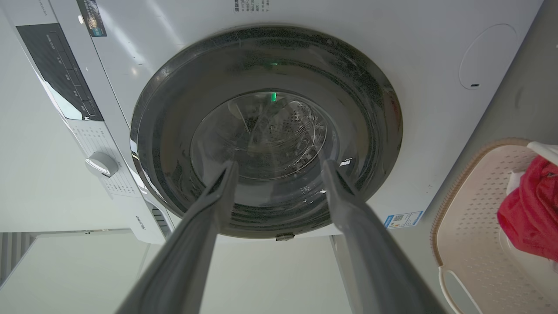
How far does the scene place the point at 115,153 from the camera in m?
0.434

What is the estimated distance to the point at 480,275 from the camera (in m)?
0.411

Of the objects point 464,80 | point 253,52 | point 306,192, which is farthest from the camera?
point 306,192

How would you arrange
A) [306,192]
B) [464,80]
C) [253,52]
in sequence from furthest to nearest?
1. [306,192]
2. [464,80]
3. [253,52]

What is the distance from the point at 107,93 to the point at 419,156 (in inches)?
25.07

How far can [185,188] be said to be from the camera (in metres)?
0.440

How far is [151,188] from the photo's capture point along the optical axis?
0.422 m

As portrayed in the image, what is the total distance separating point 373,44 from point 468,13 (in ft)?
0.526

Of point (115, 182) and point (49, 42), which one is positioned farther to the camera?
point (115, 182)

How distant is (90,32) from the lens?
1.034 feet

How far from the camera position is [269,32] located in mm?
286

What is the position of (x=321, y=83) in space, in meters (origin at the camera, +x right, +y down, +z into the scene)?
(0.066, -0.106, 0.318)

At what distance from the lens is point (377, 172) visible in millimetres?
439

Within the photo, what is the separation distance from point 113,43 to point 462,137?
69.3 centimetres

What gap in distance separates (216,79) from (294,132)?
208 millimetres

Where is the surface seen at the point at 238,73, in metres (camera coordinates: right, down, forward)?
(-0.055, -0.115, 0.303)

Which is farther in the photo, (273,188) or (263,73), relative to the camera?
(273,188)

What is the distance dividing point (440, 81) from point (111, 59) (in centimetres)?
56.2

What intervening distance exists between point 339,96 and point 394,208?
1.331 feet

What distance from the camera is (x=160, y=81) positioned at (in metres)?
0.315

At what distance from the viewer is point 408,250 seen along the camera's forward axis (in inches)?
27.43

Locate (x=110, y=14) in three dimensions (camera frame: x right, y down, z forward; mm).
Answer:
(-240, -201, 298)

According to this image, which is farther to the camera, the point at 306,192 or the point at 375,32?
the point at 306,192
